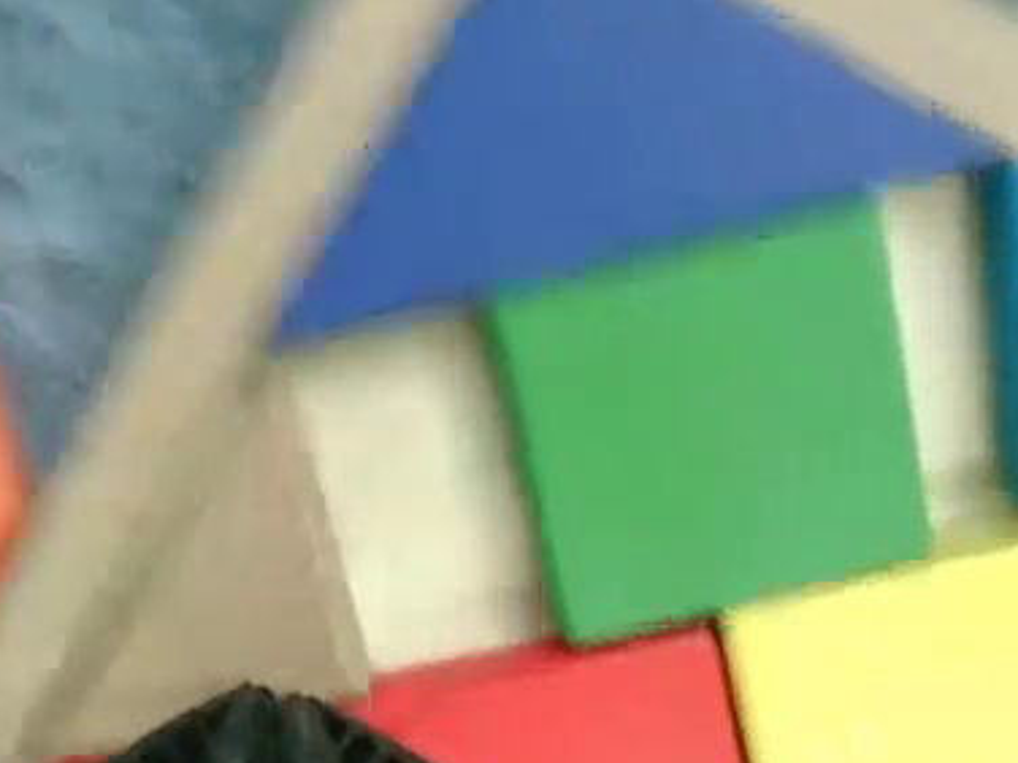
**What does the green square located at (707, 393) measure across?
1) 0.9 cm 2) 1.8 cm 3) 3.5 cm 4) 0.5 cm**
3

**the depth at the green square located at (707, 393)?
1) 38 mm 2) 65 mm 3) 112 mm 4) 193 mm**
3

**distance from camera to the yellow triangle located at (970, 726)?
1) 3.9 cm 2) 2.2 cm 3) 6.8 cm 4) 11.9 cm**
4

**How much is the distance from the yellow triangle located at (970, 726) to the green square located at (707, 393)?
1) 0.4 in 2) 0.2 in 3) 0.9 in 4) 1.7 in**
4

